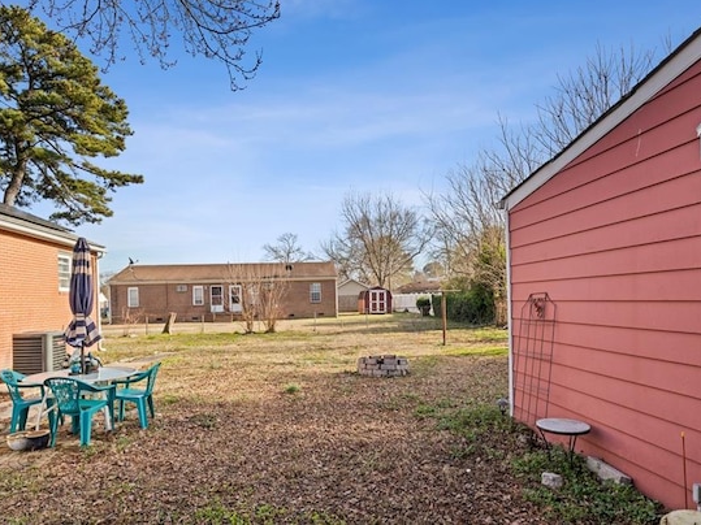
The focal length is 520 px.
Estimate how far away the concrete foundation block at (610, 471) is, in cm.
410.5
